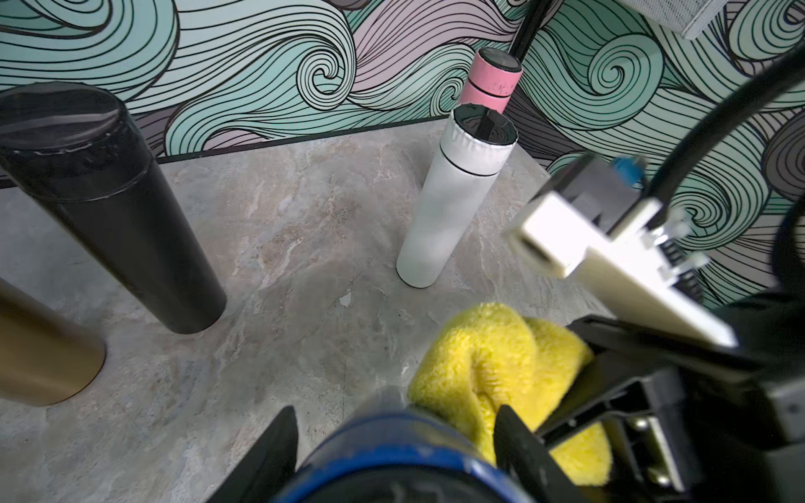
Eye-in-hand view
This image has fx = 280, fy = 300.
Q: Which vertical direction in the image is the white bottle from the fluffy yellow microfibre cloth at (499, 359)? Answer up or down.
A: Up.
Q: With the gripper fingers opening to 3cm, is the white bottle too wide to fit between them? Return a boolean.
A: True
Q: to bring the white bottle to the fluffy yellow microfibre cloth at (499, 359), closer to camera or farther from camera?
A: Closer.
